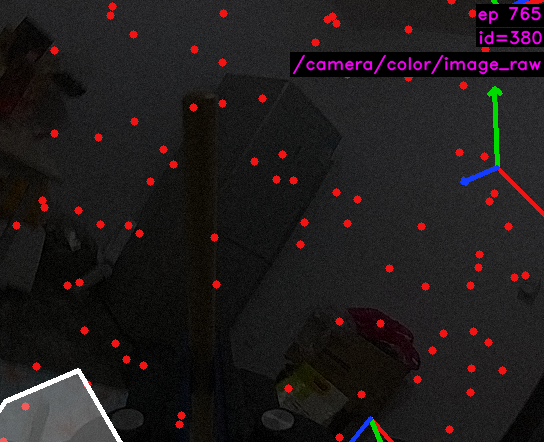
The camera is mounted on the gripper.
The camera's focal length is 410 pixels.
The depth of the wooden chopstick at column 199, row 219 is 0.08 m.
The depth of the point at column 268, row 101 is 2.12 m.
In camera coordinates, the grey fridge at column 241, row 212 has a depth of 2.18 m.
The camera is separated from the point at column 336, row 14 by 2.98 m.
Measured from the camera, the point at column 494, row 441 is 1.38 m away.
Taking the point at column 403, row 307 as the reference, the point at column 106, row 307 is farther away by 0.32 m.
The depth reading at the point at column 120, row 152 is 2.26 m.
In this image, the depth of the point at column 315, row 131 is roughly 2.31 m.
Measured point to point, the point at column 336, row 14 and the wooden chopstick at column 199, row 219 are 3.39 m apart.
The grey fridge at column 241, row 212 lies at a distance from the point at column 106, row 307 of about 1.00 m.
